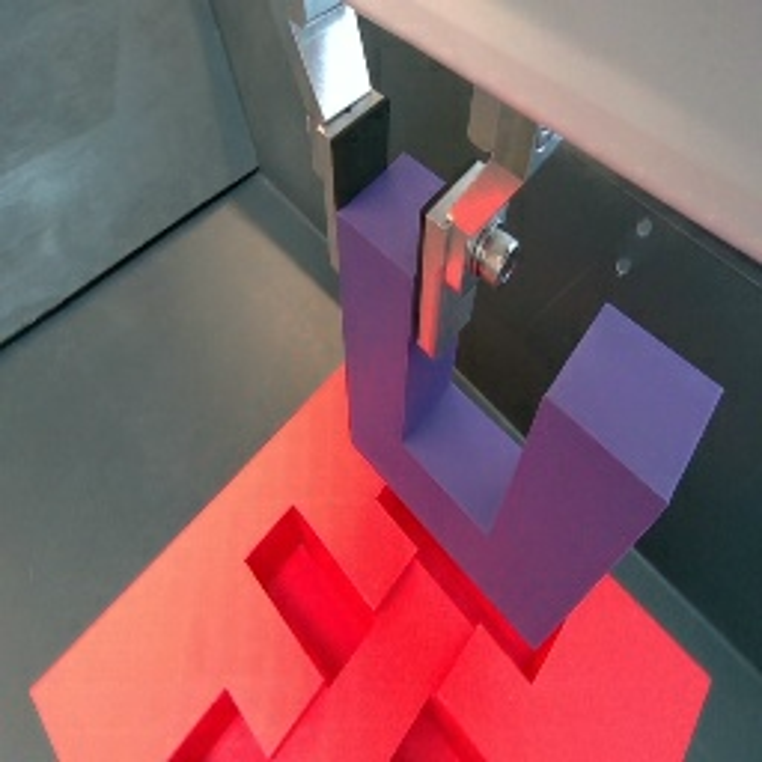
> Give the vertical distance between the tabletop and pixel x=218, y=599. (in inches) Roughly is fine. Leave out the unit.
2
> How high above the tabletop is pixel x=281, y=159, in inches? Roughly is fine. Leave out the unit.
1
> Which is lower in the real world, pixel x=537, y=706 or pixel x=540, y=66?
pixel x=537, y=706
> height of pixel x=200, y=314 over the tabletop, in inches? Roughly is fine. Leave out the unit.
0
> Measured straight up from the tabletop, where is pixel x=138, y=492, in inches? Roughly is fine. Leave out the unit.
0
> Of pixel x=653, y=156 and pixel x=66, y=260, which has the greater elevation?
pixel x=653, y=156
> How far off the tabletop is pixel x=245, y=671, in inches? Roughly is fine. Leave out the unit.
2
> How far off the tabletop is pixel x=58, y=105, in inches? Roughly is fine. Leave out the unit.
3
